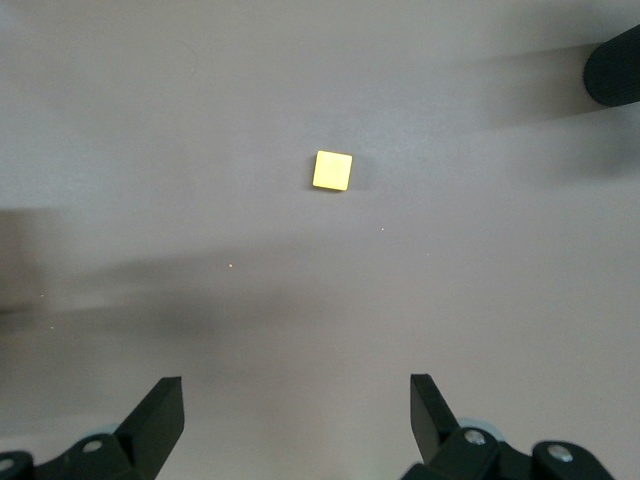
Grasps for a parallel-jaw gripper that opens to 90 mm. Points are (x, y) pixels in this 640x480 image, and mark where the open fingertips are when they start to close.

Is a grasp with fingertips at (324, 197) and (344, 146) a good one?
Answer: Yes

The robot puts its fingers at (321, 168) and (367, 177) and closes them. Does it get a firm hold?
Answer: No

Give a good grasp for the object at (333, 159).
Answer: [[308, 167], [355, 175]]

